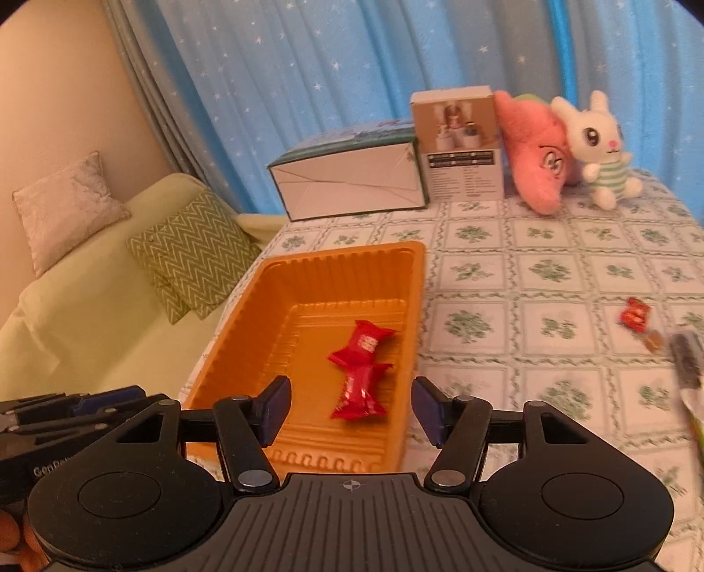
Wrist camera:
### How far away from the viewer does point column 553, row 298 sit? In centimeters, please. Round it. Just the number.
33

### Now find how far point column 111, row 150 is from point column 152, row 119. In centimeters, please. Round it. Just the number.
24

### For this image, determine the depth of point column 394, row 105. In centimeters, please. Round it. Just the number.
78

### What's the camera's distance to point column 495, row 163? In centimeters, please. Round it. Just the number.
47

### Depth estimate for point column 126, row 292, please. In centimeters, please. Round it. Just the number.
105

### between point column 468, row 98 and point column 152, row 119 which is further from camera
point column 152, row 119

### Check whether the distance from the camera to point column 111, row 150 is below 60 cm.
no

